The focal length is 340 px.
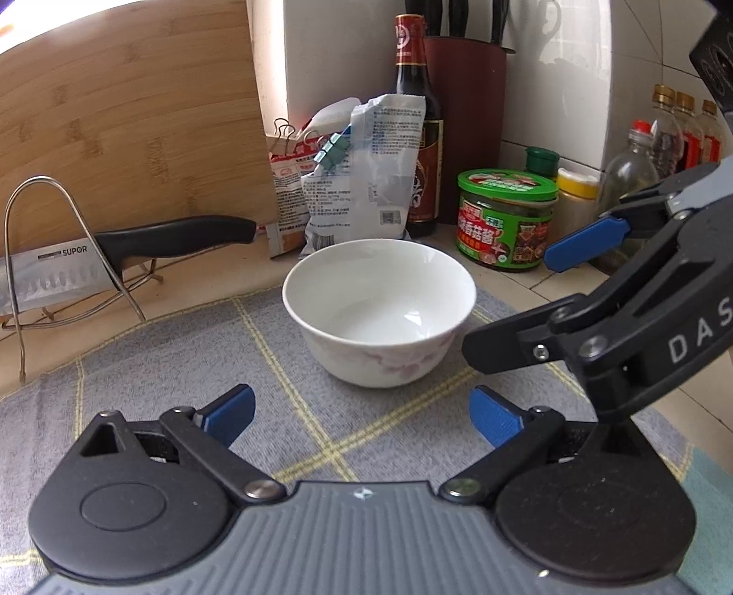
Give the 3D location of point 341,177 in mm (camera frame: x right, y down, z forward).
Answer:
(-20, -119, 298)

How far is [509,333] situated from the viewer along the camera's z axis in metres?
0.108

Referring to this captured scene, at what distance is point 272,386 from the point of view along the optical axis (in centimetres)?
19.9

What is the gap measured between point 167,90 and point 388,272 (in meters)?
0.240

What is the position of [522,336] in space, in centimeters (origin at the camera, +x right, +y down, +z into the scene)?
(5.1, 0.9, 10.1)

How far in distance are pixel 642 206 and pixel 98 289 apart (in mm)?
361

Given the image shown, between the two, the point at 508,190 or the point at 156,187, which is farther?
the point at 508,190

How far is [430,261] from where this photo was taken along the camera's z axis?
0.736 feet

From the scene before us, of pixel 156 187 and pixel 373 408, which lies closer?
pixel 373 408

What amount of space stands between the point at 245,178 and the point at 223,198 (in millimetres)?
25

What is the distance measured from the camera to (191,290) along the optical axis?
289 mm

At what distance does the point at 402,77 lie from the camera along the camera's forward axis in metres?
0.285

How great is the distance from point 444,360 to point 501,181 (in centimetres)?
19.6

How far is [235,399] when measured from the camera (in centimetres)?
12.2

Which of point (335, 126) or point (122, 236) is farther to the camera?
point (335, 126)

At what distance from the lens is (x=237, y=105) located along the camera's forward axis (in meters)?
0.242

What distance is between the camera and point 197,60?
211mm

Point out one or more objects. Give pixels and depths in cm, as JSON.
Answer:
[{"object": "grey checked mat", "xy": [193, 366], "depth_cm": 21.0}, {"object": "white bowl", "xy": [379, 311], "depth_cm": 24.1}]
